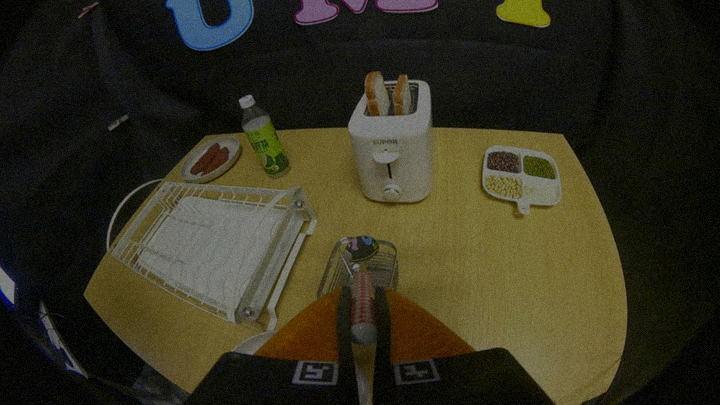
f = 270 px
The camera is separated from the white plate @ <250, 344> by 11.3 inches.
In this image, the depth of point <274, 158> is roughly 20.1 inches.
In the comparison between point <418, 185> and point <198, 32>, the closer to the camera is point <418, 185>.
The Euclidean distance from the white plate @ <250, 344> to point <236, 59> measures 29.9 inches.
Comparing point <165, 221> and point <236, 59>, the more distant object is point <236, 59>.
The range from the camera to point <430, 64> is 21.6 inches.
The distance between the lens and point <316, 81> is 24.7 inches.
